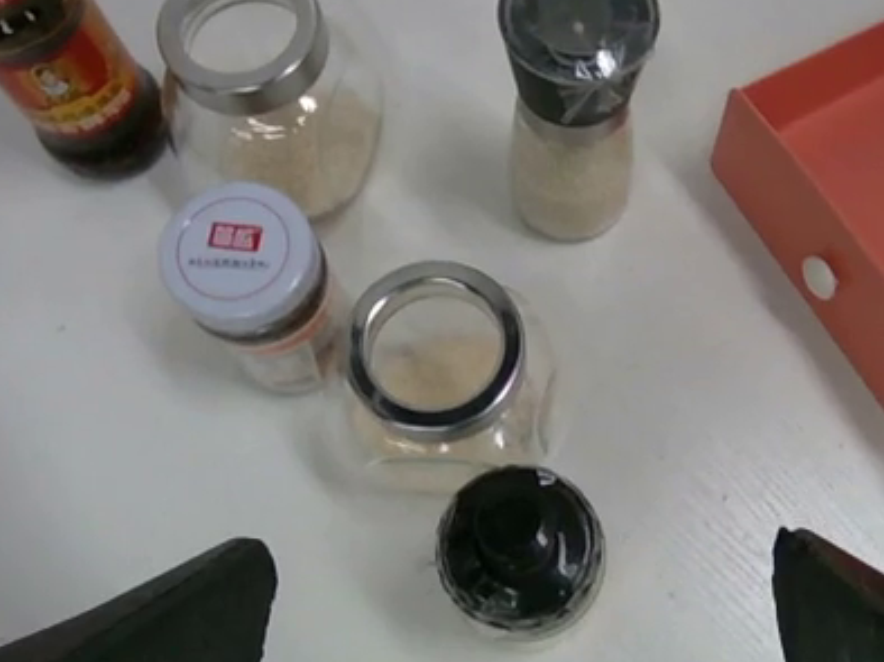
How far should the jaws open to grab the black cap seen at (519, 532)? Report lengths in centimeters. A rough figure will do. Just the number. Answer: 6
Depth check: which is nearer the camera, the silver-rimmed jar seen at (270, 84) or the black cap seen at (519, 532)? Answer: black cap
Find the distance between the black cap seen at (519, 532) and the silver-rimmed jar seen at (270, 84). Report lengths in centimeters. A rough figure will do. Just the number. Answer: 22
